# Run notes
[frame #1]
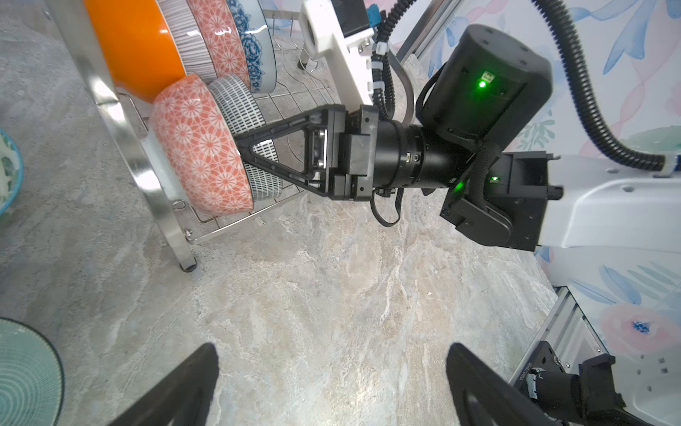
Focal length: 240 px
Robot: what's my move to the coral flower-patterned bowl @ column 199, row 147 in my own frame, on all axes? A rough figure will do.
9cm left; 5cm up; 11cm forward.

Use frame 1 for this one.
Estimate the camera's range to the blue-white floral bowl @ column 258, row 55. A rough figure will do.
25cm.

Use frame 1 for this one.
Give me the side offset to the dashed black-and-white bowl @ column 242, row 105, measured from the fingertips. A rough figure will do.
7cm left.

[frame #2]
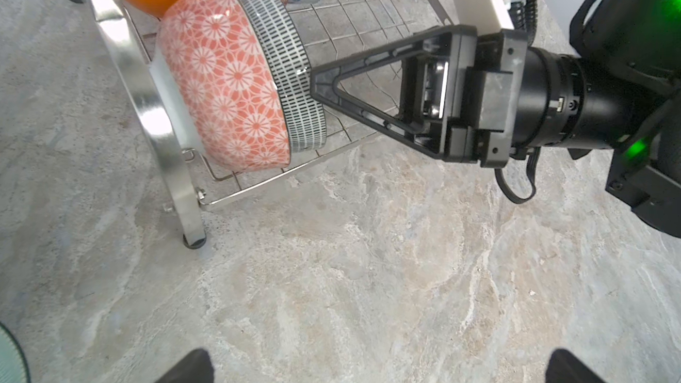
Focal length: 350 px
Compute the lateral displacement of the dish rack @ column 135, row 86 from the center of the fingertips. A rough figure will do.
11cm left.

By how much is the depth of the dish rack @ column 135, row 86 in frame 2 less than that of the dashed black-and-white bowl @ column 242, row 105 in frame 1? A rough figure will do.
3cm.

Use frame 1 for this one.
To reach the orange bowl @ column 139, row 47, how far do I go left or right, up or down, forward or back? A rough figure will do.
16cm left; 12cm up; 17cm forward.

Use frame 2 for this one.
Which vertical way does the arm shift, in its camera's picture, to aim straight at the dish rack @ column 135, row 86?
Up.

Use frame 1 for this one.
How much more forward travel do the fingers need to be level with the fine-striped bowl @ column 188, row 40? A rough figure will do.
19cm.

